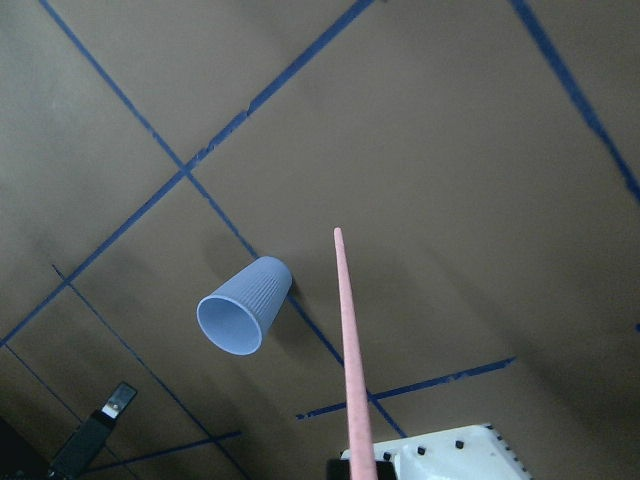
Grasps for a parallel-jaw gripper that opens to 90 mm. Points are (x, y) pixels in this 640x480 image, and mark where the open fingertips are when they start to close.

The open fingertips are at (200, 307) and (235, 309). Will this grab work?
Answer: Yes

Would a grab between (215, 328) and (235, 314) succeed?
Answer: Yes

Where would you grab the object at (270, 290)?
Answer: [[209, 289], [266, 340]]

